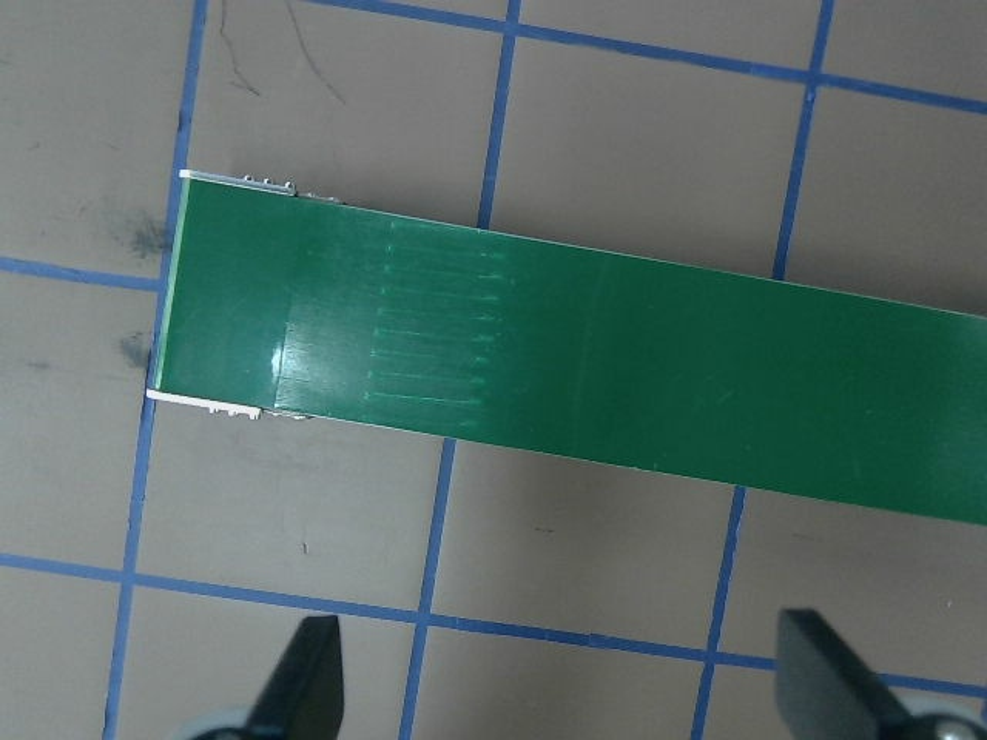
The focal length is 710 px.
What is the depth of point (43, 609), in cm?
57.9
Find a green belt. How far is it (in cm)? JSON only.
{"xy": [313, 307], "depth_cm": 50.3}
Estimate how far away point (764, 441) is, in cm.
51.6
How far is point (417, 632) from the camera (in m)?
0.589
